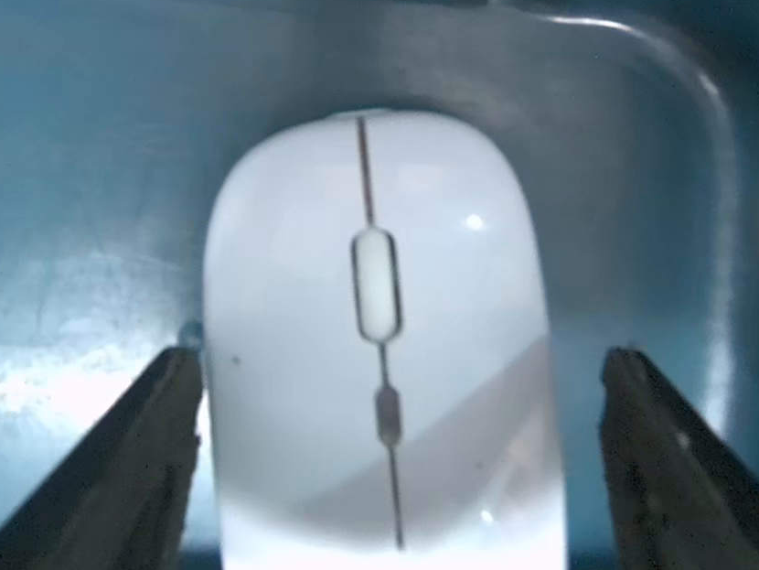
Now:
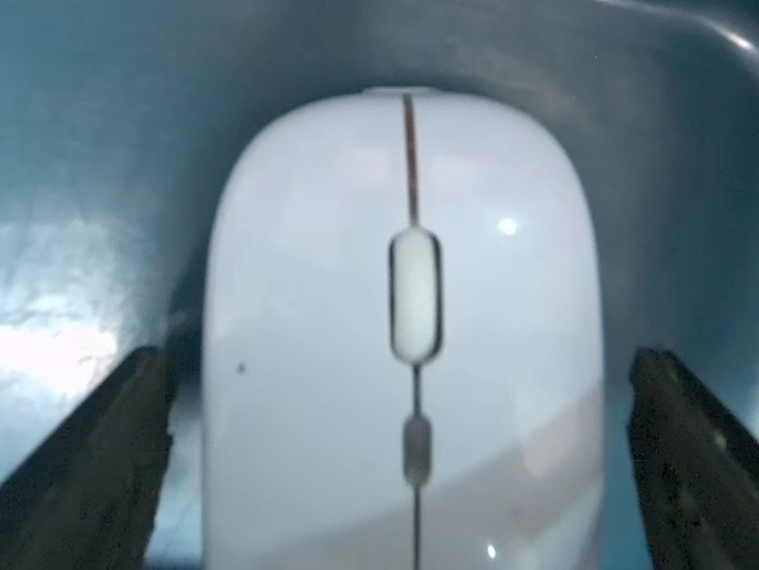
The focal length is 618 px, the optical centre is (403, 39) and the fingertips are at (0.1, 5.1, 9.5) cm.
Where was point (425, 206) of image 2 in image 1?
[379, 209]
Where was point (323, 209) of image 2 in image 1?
[293, 219]
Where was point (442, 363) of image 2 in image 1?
[403, 340]
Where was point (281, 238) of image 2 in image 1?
[260, 247]
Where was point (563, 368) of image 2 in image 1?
[513, 335]
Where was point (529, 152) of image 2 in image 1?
[469, 155]
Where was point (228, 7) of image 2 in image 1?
[208, 57]
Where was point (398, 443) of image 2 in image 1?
[372, 412]
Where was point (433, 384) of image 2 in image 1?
[398, 359]
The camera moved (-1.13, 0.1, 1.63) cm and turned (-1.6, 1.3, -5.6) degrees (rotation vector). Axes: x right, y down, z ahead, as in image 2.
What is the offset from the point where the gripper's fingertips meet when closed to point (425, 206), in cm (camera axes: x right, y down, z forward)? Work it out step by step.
Match in image 1: (379, 209)
Lens distortion: small
Corrected for the turn = (379, 209) rotated by (1.6, -1.3, 5.6) degrees = (350, 187)
Disparity in x = 350 − 425 = -75 px
Pixels from centre = 350 − 403 = -53 px
Depth = (focal length × move right − pixels from centre × move ahead) ÷ disparity = (618 × (-1.13) − (-53) × 1.63) ÷ (-75) = (-698.34 − (-86.39)) ÷ (-75) = -611.95 ÷ (-75) = 8.2 cm
Right of the camera ≈ 0.3 cm
Down from the camera ≈ 2.0 cm
From the fingertips = (right, down, depth) − fingertips = (0.3, 2.0, 8.2) − (0.1, 5.1, 9.5) = (0.2, -3.1, -1.3) cm
Between the fingers? no
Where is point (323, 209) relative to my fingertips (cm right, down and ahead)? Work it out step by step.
Match in image 1: (293, 219)
Lens distortion: small
Corrected for the turn = (293, 219) rotated by (1.6, -1.3, 5.6) degrees = (263, 189)
Disparity in x = 263 − 323 = -60 px
Pixels from centre = 263 − 403 = -140 px
Depth = (focal length × move right − pixels from centre × move ahead) ÷ disparity = (618 × (-1.13) − (-140) × 1.63) ÷ (-60) = (-698.34 − (-228.2)) ÷ (-60) = -470.14 ÷ (-60) = 7.8 cm
Right of the camera ≈ -1.0 cm
Down from the camera ≈ 2.0 cm
From the fingertips = (right, down, depth) − fingertips = (-1.0, 2.0, 7.8) − (0.1, 5.1, 9.5) = (-1.1, -3.1, -1.7) cm
Between the fingers? no
